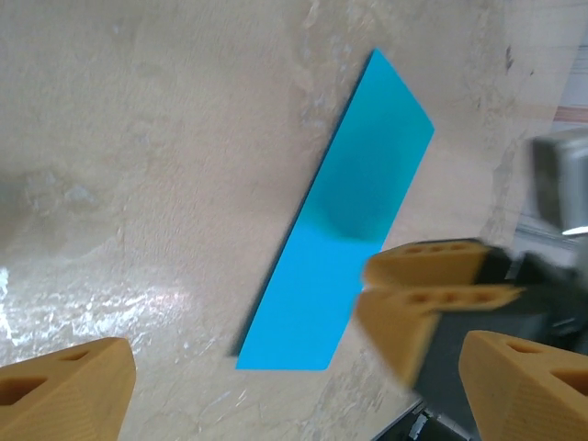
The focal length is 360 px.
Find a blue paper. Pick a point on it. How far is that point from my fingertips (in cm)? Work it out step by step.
Where the fingertips would meet: pixel (293, 348), depth ~ 9.4 cm
Blue paper: pixel (380, 141), depth ~ 24.1 cm
Forward = object depth - fingertip depth = 24.1 - 9.4 = 14.7 cm
Right of the fingertips ~ 6.0 cm
Down from the fingertips ~ -8.5 cm
Straight-line distance = sqrt(forward**2 + right**2 + down**2) = sqrt(14.7**2 + 6.0**2 + (-8.5)**2) = 18.0 cm
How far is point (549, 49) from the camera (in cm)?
46.9
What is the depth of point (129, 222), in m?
0.134
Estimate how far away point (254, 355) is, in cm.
20.9
